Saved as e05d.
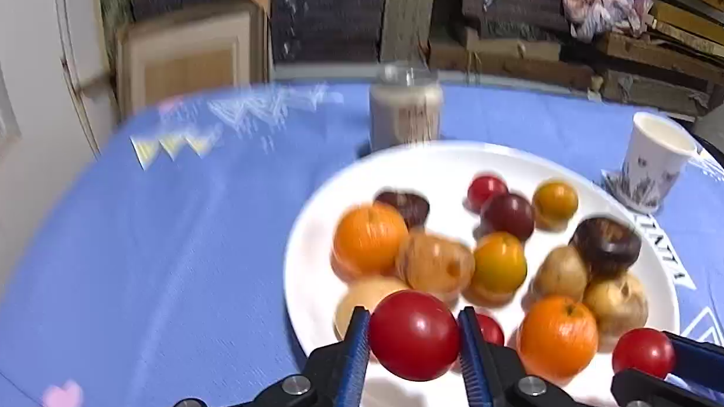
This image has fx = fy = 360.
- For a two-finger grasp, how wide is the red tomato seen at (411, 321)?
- about 3.2 centimetres
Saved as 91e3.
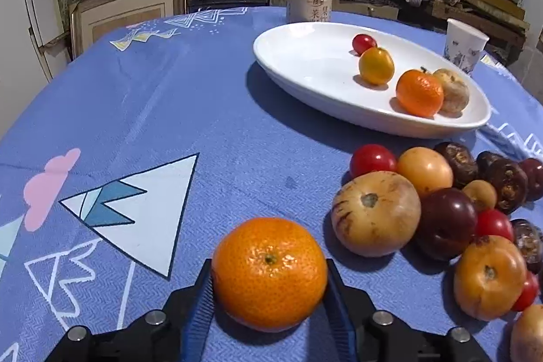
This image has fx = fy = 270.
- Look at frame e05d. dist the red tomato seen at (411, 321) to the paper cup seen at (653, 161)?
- about 29.1 centimetres
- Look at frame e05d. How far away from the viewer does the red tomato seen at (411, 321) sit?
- about 10.9 centimetres
